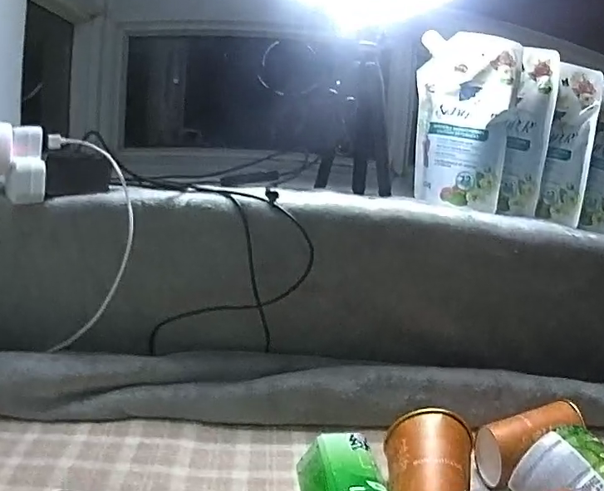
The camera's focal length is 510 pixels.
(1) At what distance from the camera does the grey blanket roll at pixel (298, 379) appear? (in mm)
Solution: 449
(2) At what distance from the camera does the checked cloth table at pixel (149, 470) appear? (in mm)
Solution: 360
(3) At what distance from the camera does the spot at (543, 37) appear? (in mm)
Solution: 1208
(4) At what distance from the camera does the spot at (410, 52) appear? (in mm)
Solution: 1198
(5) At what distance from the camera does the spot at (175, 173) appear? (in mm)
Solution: 1218
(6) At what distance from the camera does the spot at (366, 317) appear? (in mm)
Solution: 482
